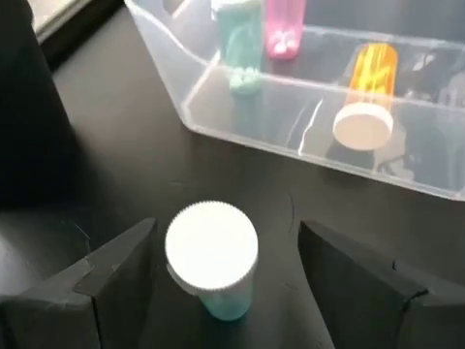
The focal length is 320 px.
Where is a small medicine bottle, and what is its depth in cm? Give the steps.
Position in the image: (211, 249)
Endpoints: (167, 260), (257, 260)
Size in the image = 257 - 167 = 90 px
True size ≈ 2.6 cm
Depth = focal length × true size / size in the image = 320 × 2.6 / 90 = 9.2 cm
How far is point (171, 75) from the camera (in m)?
0.160
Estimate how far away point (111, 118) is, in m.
0.217
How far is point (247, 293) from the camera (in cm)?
11.5
